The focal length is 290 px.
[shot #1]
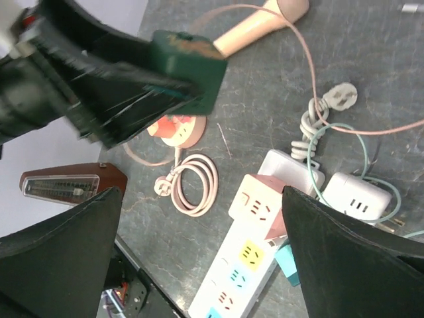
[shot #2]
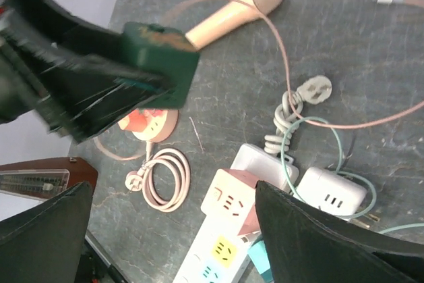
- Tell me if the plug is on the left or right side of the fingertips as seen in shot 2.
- right
